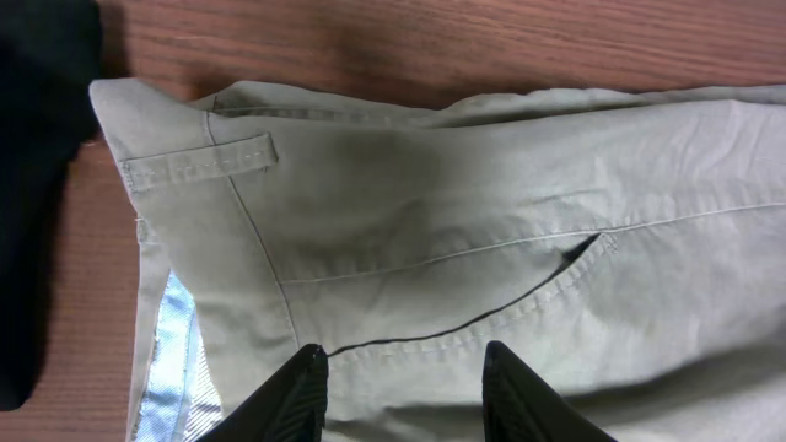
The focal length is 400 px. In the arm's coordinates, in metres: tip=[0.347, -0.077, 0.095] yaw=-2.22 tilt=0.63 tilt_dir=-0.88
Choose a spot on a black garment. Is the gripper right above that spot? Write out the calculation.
Black garment: at (50, 28)
Where the gripper would land: (363, 327)
Error right in the picture ≈ -0.130 m
Error up in the picture ≈ 0.121 m
Picture right, in the arm's axes = (cos(yaw), sin(yaw)) = (cos(-2.22), sin(-2.22)) = (-0.605, -0.797)
Picture up, in the arm's axes = (-sin(yaw), cos(yaw)) = (0.797, -0.605)
Move = error right * picture right + error up * picture up = -0.130 * (-0.605, -0.797) + 0.121 * (0.797, -0.605) = (0.175, 0.030) m
New position = tip + move = (0.347, -0.077) + (0.175, 0.030) = (0.522, -0.047) m
Distance to move = sqrt(0.175^2 + 0.030^2) = 0.178 m
Lined up (within 0.02 m)? 0.178 >= 0.02, so no
